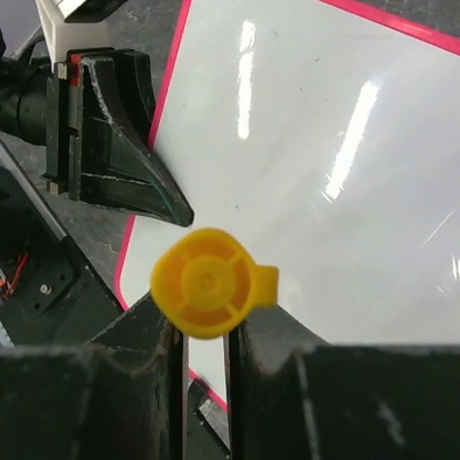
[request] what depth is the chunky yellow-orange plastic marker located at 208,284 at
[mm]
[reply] Around 85mm.
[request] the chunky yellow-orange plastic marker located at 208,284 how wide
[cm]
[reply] Around 1.9cm.
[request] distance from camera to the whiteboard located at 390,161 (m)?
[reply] Around 0.215m.
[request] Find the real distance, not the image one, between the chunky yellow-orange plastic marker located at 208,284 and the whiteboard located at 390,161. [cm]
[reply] Around 16.0cm.
